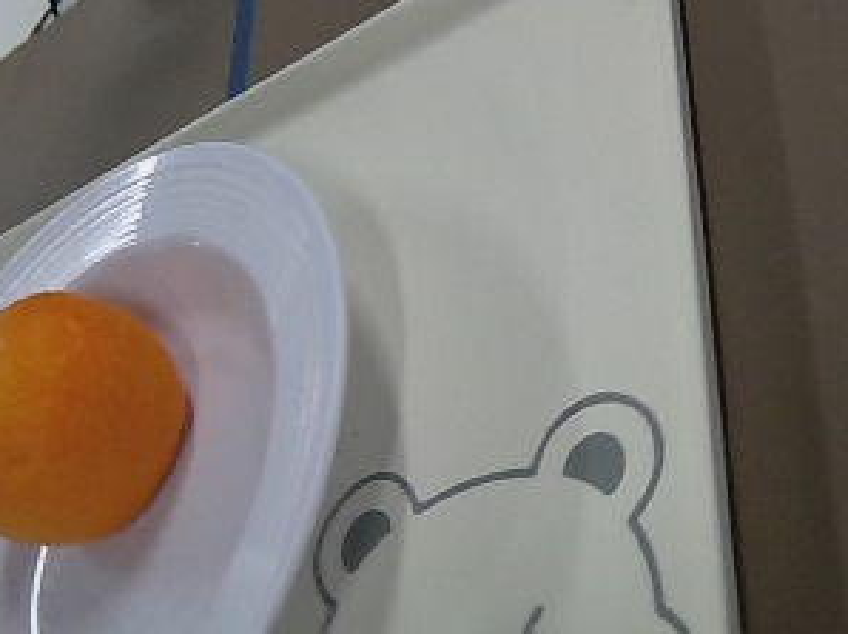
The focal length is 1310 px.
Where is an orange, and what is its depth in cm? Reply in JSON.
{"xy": [58, 416], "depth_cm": 33.9}
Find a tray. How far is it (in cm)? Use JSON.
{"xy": [519, 581], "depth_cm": 28.7}
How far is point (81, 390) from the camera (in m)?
0.342
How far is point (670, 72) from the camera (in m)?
0.328
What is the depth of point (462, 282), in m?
0.340
